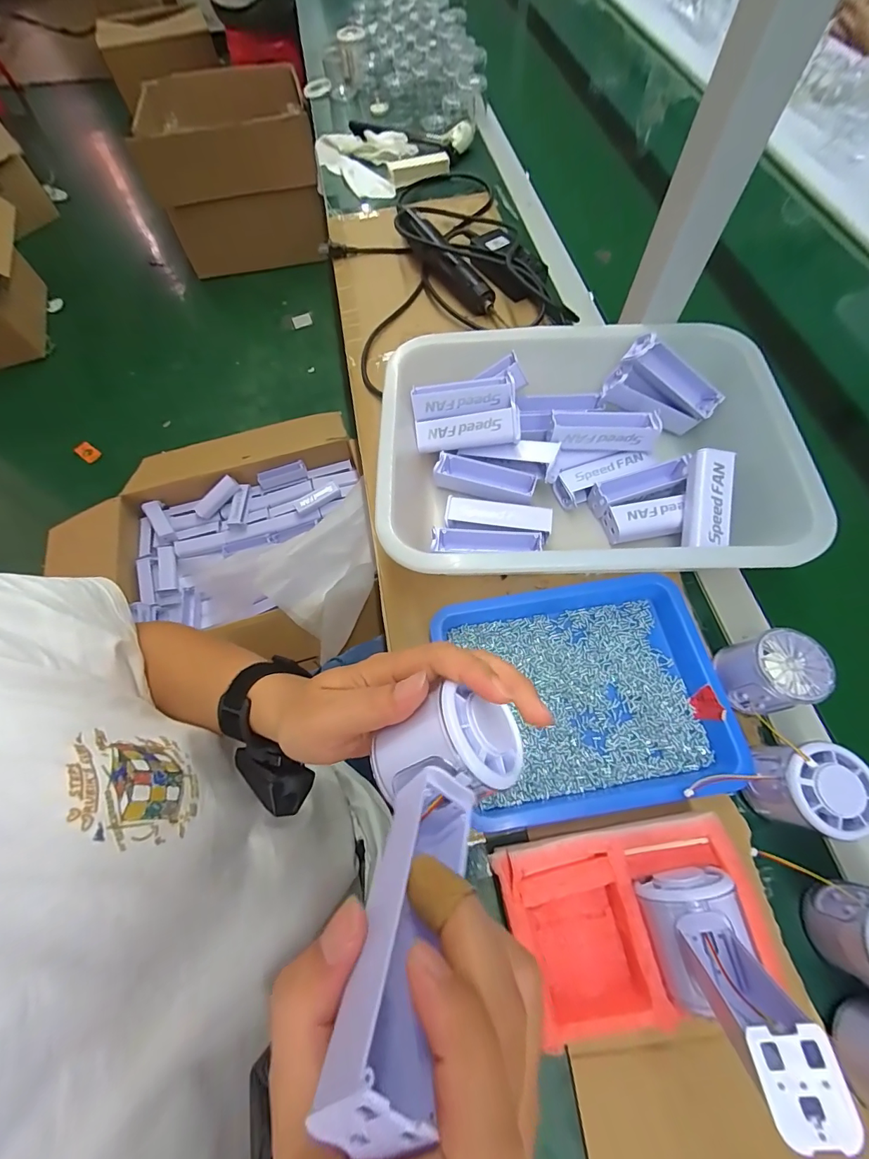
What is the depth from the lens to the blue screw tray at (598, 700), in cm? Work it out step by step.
Edge pixels: (474, 817), (754, 765)
Physical span across the line of sight ≈ 23.0 cm
Apparent span = sqrt((754 - 474)^2 + (817 - 765)^2) = 285 px
Focal length ≈ 430 px
Depth = focal length * physical span / apparent span = 430 * 23.0 / 285 = 34.7 cm
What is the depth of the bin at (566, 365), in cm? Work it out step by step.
Edge pixels: (373, 516), (834, 507)
Physical span across the line of sight ≈ 43.7 cm
Apparent span = sqrt((834 - 373)^2 + (516 - 507)^2) = 461 px
Depth = focal length * physical span / apparent span = 430 * 43.7 / 461 = 40.8 cm
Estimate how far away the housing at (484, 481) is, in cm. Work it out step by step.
Edge pixels: (433, 469), (534, 492)
Physical span across the line of sight ≈ 10.4 cm
Apparent span = sqrt((534 - 433)^2 + (492 - 469)^2) = 104 px
Depth = focal length * physical span / apparent span = 430 * 10.4 / 104 = 43.0 cm
